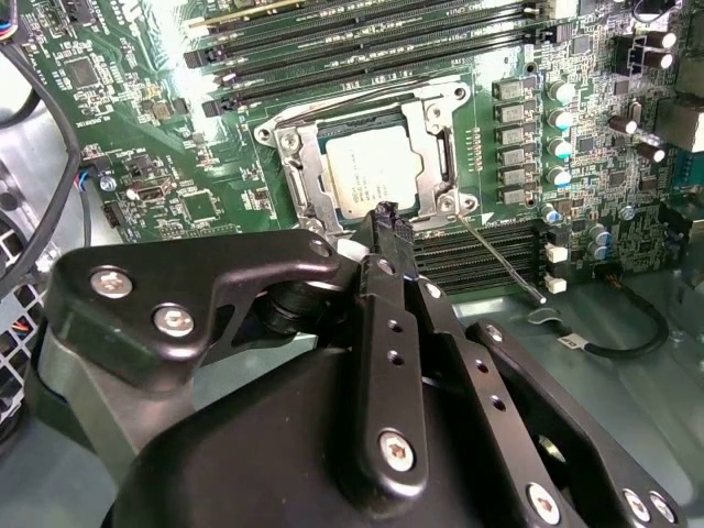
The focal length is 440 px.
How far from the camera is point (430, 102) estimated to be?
19.8 cm

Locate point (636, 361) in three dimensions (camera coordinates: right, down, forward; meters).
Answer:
(0.133, 0.046, 0.200)

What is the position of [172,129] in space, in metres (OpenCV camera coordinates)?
(-0.087, -0.064, 0.211)

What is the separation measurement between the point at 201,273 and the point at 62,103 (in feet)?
0.593

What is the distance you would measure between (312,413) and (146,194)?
180 mm

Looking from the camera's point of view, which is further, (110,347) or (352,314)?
(352,314)

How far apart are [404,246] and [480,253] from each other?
107mm

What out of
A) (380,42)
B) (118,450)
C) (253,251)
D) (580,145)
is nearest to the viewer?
(118,450)

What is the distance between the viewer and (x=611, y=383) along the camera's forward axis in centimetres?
19.5

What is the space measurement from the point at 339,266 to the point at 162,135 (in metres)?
0.146

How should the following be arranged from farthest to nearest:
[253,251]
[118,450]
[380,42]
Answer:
[380,42] > [253,251] > [118,450]

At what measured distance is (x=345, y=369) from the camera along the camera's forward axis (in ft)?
0.277

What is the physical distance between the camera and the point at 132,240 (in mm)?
242

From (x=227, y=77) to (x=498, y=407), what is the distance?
0.175 meters

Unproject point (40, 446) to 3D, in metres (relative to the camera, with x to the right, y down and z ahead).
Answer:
(-0.168, 0.100, 0.233)

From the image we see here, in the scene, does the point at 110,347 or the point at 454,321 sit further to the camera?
the point at 454,321

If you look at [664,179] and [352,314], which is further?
[664,179]

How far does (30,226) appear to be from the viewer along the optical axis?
25.2 cm

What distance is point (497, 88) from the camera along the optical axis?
0.195m

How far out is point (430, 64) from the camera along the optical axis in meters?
0.193

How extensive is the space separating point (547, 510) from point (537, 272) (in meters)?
0.192

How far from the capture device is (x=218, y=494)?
0.174 feet

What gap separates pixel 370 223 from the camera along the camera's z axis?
157mm
